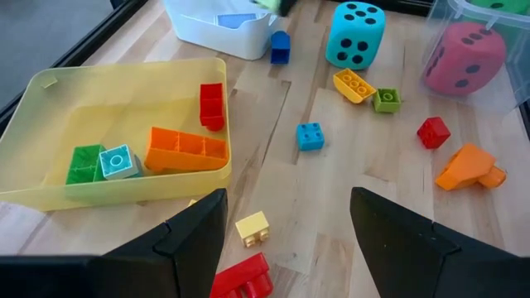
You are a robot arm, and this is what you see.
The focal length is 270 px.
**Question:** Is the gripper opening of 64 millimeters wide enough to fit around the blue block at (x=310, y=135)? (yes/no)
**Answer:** Yes

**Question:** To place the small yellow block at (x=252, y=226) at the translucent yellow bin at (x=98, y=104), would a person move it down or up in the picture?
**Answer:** Up

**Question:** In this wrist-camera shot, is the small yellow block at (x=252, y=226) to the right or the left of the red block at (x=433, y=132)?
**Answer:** Left

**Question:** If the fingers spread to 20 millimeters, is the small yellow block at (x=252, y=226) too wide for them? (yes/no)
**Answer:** Yes

